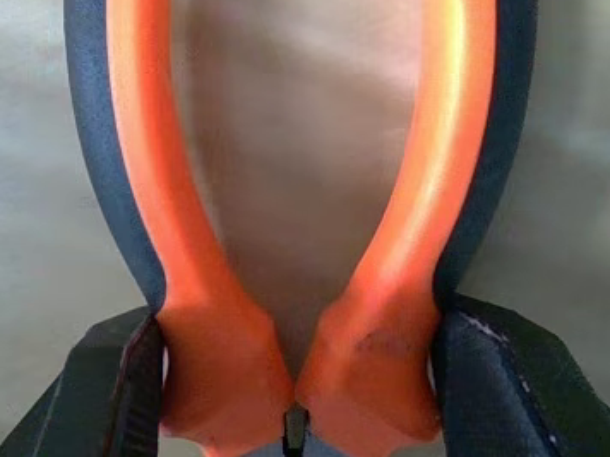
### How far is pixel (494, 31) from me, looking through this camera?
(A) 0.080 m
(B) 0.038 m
(A) 0.080 m

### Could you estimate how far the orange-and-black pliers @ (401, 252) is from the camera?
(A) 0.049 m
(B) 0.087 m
(B) 0.087 m

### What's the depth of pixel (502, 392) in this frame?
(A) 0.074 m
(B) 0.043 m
(A) 0.074 m

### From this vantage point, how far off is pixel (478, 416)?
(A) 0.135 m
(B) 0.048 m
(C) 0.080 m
(C) 0.080 m

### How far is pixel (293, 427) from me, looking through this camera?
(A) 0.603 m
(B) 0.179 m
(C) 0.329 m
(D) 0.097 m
(D) 0.097 m

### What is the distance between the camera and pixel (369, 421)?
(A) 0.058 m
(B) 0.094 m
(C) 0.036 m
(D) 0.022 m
(B) 0.094 m

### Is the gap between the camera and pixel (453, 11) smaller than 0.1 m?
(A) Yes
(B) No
(A) Yes

